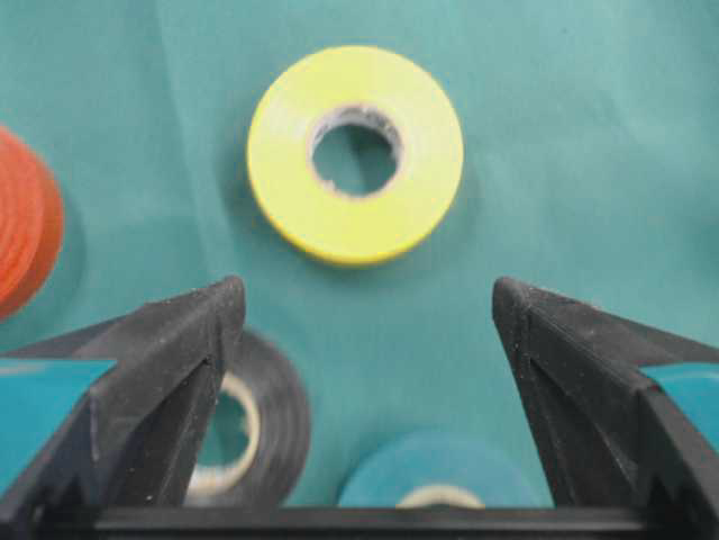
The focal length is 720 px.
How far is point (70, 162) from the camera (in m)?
0.262
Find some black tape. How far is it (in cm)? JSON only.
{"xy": [261, 366], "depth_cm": 23.5}
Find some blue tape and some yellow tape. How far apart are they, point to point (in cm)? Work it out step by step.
Blue tape: at (422, 458), depth ≈ 23.4 cm
Yellow tape: at (371, 87), depth ≈ 24.9 cm
Gap in the image plane ≈ 12.6 cm
Depth gap = 24.9 − 23.4 = 1.5 cm
Total distance = √(gap in the image plane² + depth gap²) = √(12.6² + 1.5²) = 12.7 cm
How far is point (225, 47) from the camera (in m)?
0.270
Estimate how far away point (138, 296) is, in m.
0.256
